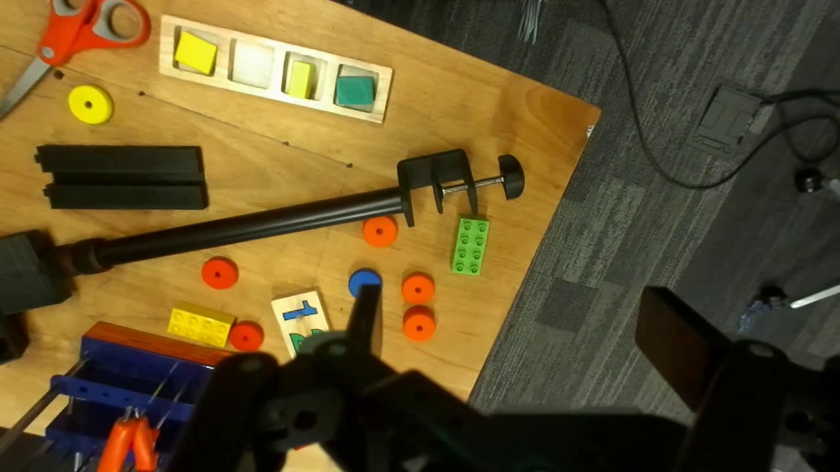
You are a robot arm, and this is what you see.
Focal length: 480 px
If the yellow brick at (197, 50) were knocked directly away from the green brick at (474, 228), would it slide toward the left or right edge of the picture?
left

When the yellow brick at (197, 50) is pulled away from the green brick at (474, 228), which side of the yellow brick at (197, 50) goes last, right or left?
right

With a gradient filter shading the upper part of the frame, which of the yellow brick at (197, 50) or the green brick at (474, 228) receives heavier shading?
the yellow brick

